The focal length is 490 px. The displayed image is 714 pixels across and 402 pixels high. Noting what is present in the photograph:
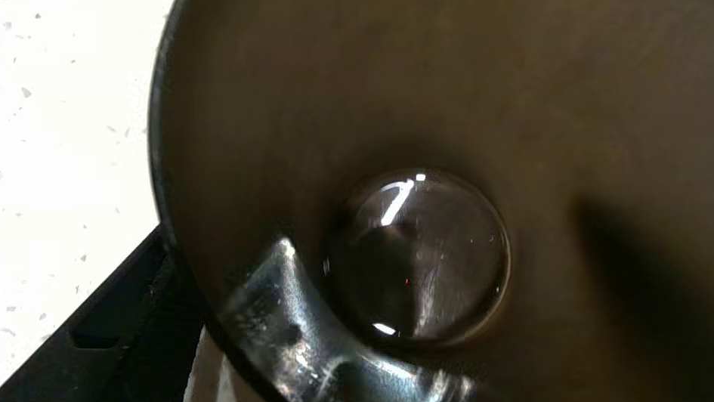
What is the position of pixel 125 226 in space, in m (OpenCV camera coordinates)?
(-0.079, 0.009, 0.168)

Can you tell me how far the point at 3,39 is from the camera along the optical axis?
0.18 meters

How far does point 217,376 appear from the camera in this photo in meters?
0.16

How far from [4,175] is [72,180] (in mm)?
24

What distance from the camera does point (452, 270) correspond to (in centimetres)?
13.9

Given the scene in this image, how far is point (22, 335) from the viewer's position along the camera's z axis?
0.16m

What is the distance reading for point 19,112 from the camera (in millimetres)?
177

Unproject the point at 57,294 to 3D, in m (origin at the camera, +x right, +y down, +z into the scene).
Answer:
(-0.100, 0.031, 0.164)

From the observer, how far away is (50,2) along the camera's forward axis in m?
0.19

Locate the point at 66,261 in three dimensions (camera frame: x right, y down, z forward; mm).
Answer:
(-98, 21, 166)

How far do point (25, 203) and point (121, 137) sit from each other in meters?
0.04

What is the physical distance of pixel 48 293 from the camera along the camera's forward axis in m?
0.16

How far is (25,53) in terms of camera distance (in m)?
0.18

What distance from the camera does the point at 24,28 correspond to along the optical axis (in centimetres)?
18.4

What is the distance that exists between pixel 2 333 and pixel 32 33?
107 mm
